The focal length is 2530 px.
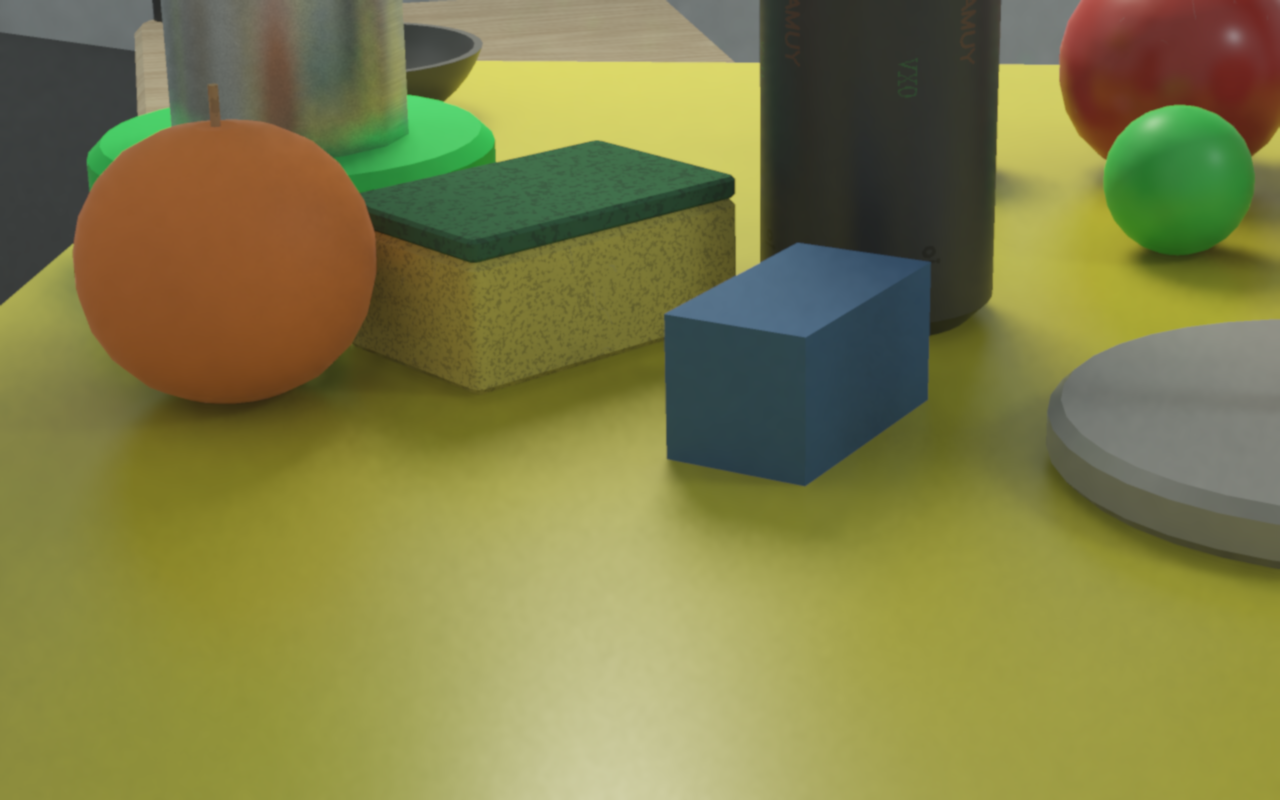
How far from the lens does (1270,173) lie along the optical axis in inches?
32.20

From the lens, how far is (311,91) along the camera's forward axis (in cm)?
71.0

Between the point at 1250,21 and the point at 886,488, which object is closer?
the point at 886,488

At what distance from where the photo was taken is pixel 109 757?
1.482 feet

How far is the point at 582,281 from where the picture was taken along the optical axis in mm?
641

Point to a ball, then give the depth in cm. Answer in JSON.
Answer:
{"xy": [1179, 180], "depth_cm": 70.8}

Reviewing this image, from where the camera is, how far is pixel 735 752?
449 mm

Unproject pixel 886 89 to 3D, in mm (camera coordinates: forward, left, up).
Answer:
(636, -62, 78)

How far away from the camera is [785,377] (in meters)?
0.56

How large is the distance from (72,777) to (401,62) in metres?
0.33

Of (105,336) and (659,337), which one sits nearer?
(105,336)

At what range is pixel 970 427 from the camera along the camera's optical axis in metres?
0.60

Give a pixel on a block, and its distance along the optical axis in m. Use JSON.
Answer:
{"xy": [796, 362], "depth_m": 0.560}

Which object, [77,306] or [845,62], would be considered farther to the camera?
[77,306]

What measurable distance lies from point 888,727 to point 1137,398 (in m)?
0.15

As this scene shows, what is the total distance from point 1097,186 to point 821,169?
18.8cm

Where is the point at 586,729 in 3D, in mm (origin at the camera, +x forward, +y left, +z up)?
(459, 10, -60)

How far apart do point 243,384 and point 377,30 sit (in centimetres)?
15.1

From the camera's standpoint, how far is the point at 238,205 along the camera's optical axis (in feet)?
1.94
